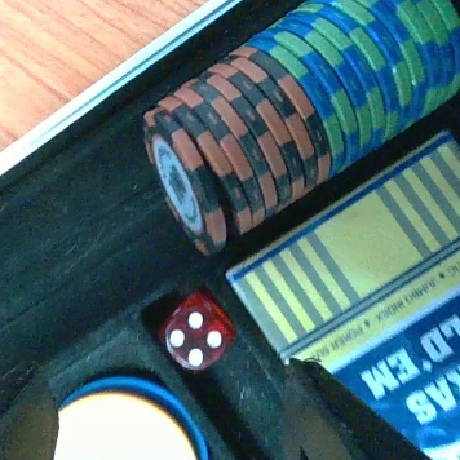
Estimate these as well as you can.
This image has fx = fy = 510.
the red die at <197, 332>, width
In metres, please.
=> 0.019m
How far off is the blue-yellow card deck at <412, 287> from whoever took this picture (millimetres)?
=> 122mm
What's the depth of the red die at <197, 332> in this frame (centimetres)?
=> 13.6cm
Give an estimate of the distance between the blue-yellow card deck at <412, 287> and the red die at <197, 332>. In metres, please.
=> 0.055m
